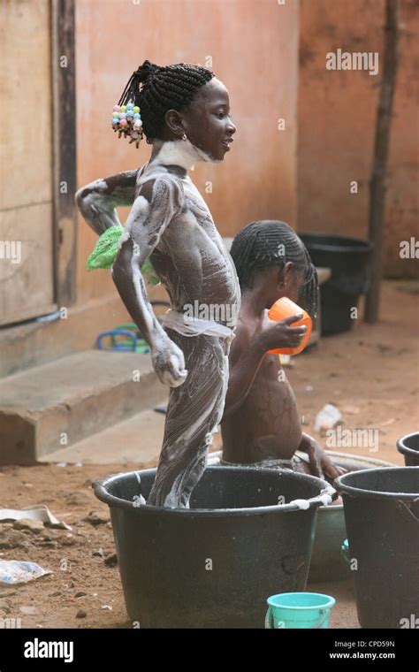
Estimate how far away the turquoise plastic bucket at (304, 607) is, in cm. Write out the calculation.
Opposite edges: (266, 604), (334, 604)
Actual span ≈ 22.8 cm
Span in pixels = 334 - 266 = 68 px
Focal length ≈ 1240 px
Depth = focal length · actual span / span in pixels = 1240 · 22.8 / 68 = 415.8 cm
